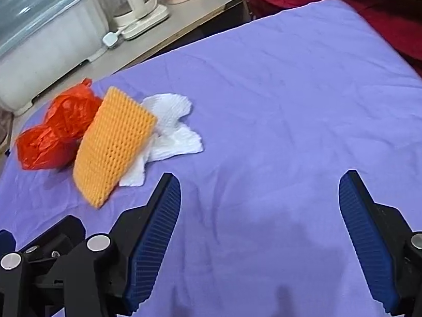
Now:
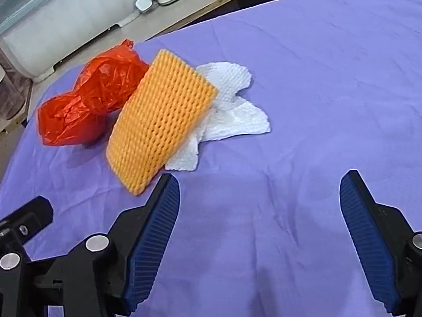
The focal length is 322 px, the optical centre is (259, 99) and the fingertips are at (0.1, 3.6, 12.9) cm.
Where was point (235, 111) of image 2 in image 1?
[175, 135]
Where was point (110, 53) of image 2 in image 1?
[71, 91]
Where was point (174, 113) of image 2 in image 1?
[122, 139]
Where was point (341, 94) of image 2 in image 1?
[265, 115]
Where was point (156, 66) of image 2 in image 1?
[107, 100]
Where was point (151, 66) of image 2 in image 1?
[103, 101]
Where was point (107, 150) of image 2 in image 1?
[74, 172]
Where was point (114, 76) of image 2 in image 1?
[74, 110]
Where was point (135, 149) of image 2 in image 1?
[95, 170]
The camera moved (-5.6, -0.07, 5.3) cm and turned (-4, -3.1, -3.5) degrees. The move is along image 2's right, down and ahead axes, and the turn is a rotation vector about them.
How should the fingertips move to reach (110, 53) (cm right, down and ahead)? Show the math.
Same point in image 1: (71, 91)
Lens distortion: too large to triangulate
Depth ≈ 28.1 cm
Right of the camera ≈ -14.2 cm
Down from the camera ≈ -4.4 cm
Offset = (right, down, depth) − fingertips = (-14.2, -4.4, 28.1) − (0.1, 3.6, 12.9) = (-14.3, -8.0, 15.2) cm
Would closing now pinch that exact spot? no
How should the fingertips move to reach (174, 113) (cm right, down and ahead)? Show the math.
Same point in image 1: (122, 139)
Lens distortion: too large to triangulate
Depth ≈ 28.5 cm
Right of the camera ≈ -7.8 cm
Down from the camera ≈ 1.3 cm
Offset = (right, down, depth) − fingertips = (-7.8, 1.3, 28.5) − (0.1, 3.6, 12.9) = (-7.9, -2.3, 15.6) cm
Would closing now pinch that exact spot? no
